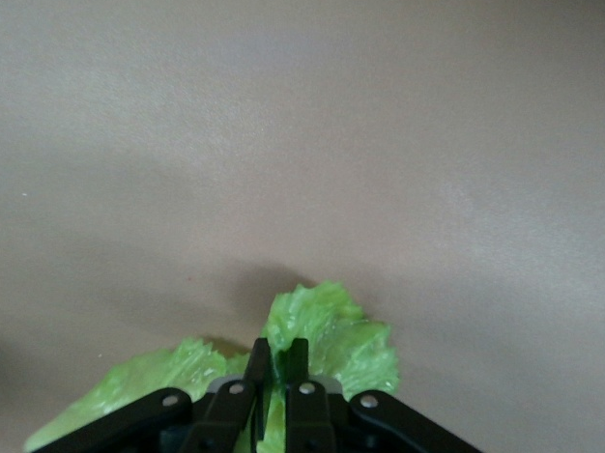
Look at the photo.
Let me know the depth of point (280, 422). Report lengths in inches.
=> 6.2 inches
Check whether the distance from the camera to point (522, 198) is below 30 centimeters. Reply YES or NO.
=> YES
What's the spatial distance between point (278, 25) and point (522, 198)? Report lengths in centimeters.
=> 14.7 centimeters
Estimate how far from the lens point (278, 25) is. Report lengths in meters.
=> 0.179 meters
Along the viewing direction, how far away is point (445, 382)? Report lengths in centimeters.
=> 18.9 centimeters
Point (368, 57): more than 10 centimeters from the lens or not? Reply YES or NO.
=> YES
